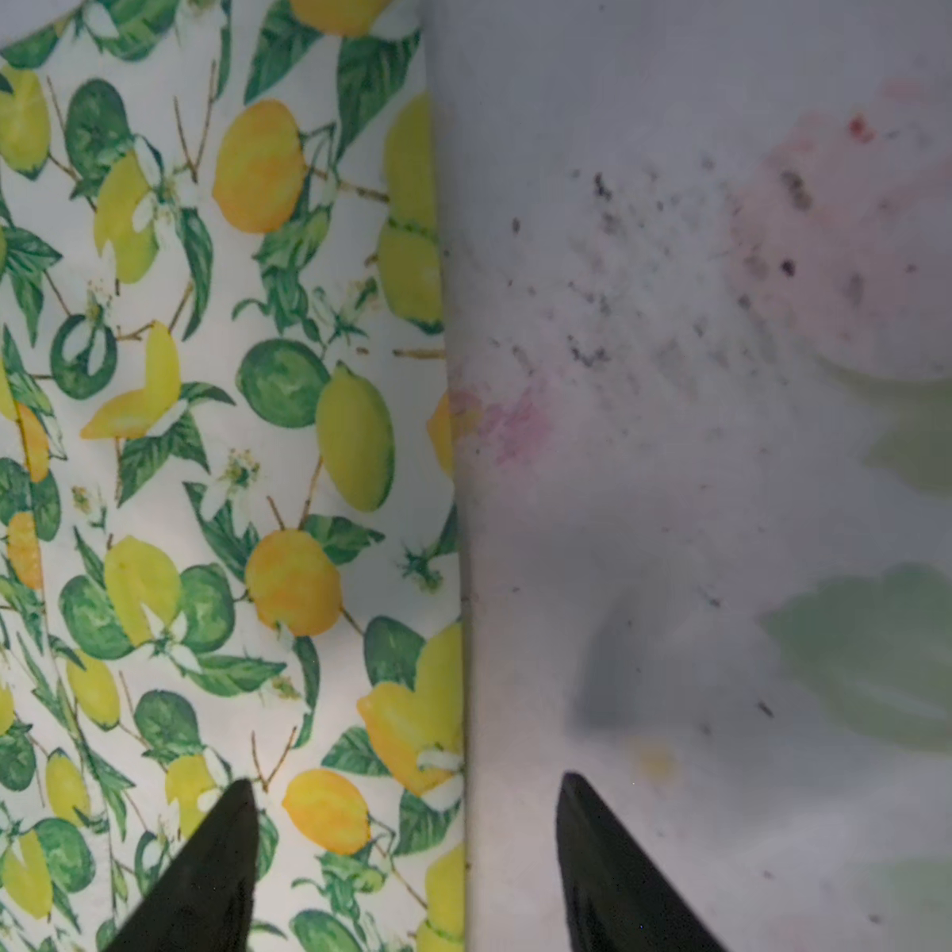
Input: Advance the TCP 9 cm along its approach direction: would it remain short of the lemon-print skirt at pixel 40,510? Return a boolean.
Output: false
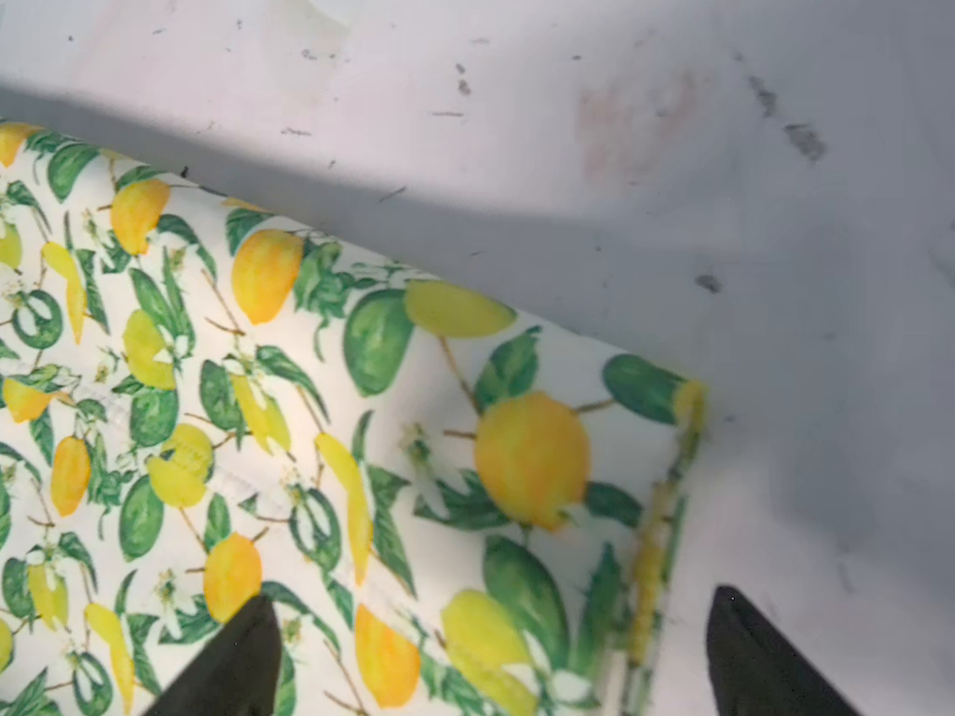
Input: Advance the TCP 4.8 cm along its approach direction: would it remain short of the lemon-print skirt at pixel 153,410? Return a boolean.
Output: true
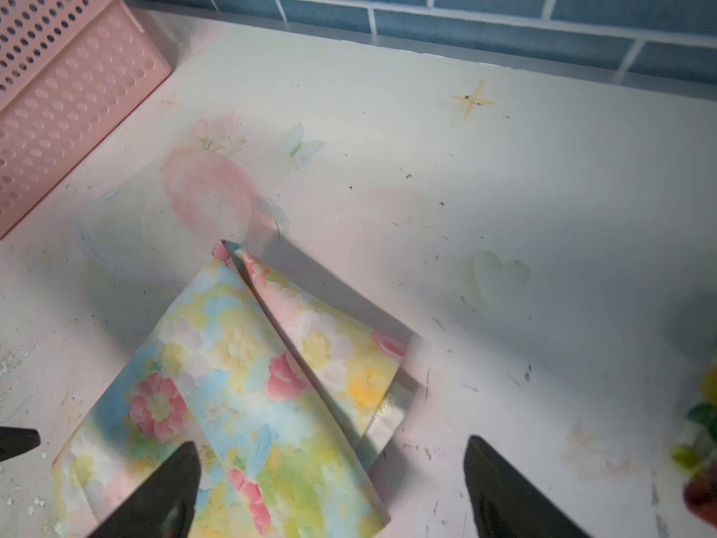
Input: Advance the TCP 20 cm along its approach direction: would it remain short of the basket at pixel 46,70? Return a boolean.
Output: true
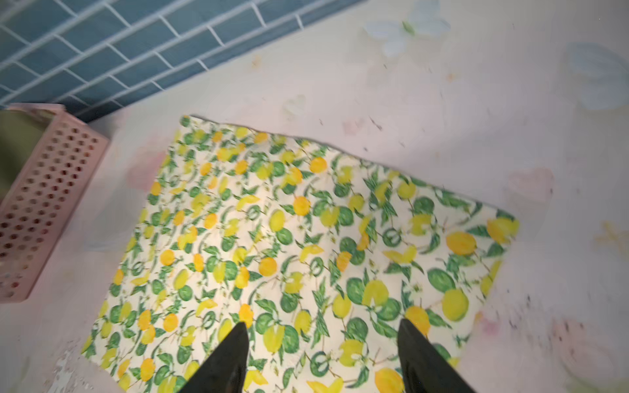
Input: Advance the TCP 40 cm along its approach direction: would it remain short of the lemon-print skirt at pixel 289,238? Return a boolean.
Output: false
